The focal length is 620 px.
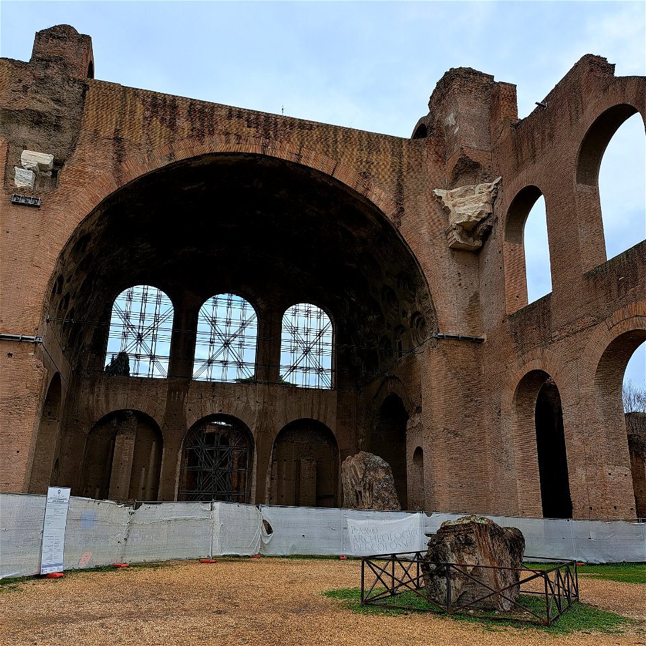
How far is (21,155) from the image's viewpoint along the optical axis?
15.0m

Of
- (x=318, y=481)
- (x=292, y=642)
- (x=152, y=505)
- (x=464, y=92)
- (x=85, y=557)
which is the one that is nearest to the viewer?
(x=292, y=642)

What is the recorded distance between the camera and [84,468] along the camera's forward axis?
1962 centimetres

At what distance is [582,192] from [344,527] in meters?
8.98

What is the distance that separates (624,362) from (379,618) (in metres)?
8.63

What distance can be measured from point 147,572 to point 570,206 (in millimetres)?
11377

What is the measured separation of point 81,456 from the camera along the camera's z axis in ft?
63.3

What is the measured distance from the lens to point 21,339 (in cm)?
1388

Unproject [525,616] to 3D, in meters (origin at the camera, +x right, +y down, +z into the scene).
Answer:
(2.11, 3.04, 6.39)

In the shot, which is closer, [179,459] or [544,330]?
[544,330]

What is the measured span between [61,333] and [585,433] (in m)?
13.3

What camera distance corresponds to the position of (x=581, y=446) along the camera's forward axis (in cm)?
1274

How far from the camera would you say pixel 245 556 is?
467 inches

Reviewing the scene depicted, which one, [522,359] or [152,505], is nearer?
[152,505]

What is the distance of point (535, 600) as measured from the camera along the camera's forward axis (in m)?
7.31

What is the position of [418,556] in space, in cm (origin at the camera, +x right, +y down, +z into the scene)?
(112, 274, 722)

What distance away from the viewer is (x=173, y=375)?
68.8 feet

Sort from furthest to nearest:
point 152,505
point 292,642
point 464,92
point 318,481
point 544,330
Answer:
1. point 318,481
2. point 464,92
3. point 544,330
4. point 152,505
5. point 292,642

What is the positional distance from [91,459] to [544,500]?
1424 cm

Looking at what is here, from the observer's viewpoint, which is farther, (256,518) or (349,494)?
(349,494)

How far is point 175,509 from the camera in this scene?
11.0 m

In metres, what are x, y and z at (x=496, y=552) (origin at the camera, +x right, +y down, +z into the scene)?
(1.89, 2.50, 6.71)

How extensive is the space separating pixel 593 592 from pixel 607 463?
14.5ft
